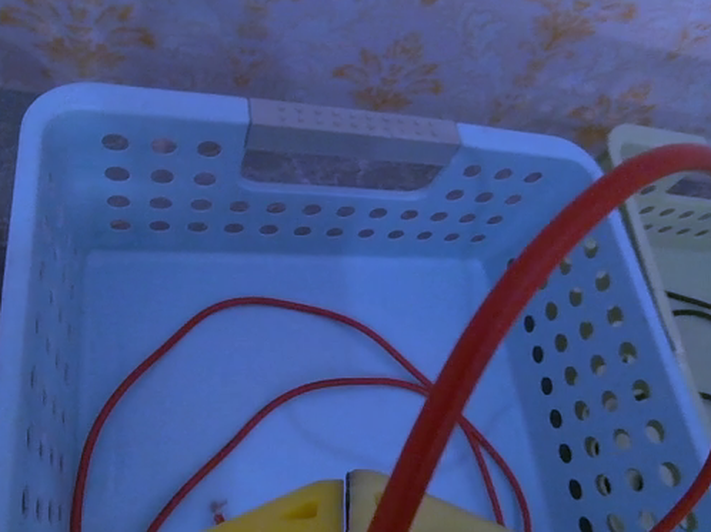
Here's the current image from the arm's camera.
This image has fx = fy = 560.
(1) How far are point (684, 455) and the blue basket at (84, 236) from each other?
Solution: 9.0 inches
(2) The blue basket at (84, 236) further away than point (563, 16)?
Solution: no
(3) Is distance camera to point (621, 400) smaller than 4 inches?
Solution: no
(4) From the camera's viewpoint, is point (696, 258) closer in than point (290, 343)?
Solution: no
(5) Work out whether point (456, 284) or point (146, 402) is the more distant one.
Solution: point (456, 284)
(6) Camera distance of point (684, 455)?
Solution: 7.4 inches
